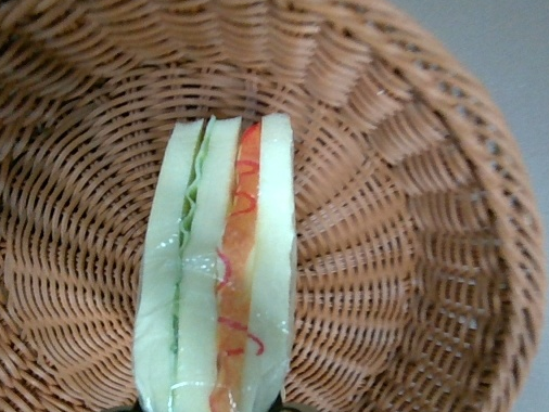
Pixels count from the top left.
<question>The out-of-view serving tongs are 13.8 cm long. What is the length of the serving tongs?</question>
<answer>13.8 cm</answer>
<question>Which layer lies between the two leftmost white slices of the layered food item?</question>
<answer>The thin green, wavy layer</answer>
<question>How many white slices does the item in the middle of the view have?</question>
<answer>It has three white slices.</answer>
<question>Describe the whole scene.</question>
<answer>A wrapped toy-like sandwich with white slices and green and orange-red fillings is seen from above. Behind it is a round, brown woven basket, with a plain grey surface visible at the upper right.</answer>
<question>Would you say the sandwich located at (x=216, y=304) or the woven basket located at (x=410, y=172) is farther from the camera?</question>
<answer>woven basket</answer>
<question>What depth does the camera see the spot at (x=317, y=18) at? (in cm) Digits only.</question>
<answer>14.4</answer>
